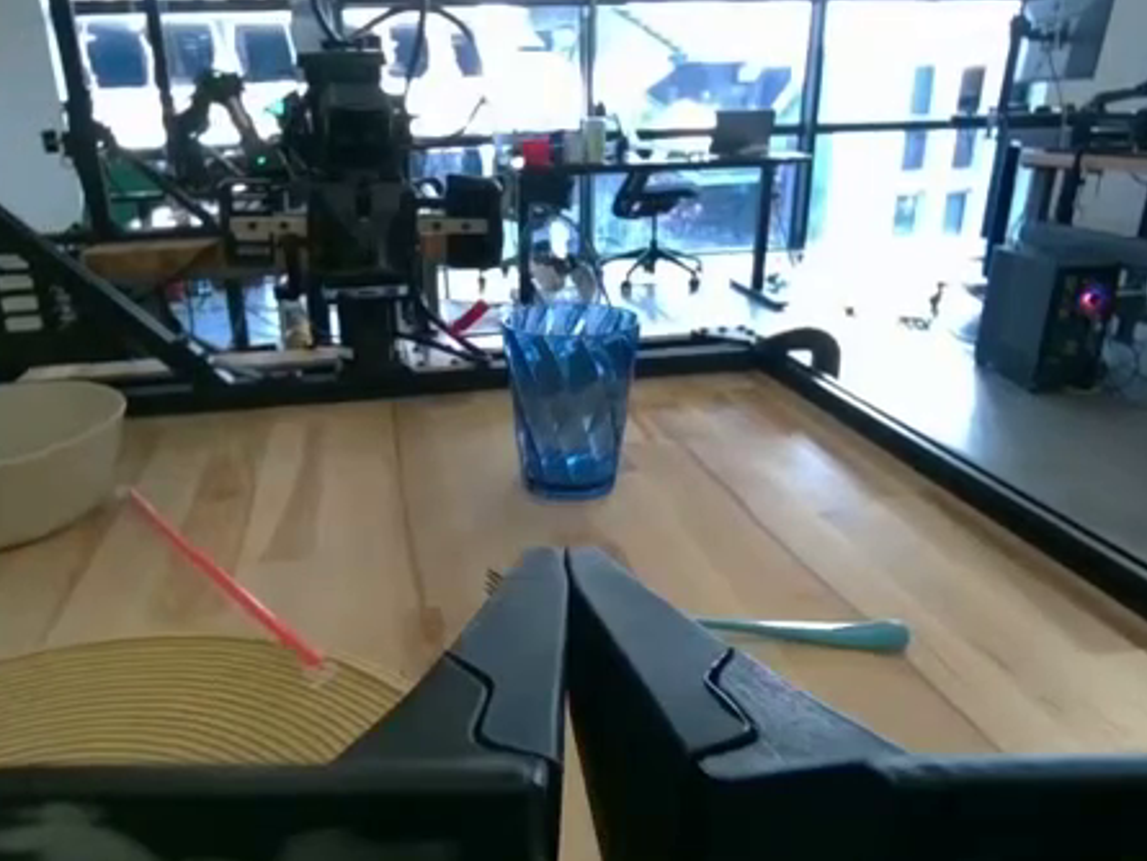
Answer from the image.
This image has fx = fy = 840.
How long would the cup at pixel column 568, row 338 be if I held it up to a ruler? Approximately 13.1 cm.
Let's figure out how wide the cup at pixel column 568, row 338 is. Approximately 7.1 cm.
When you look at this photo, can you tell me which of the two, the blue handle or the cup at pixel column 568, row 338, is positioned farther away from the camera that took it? The cup.
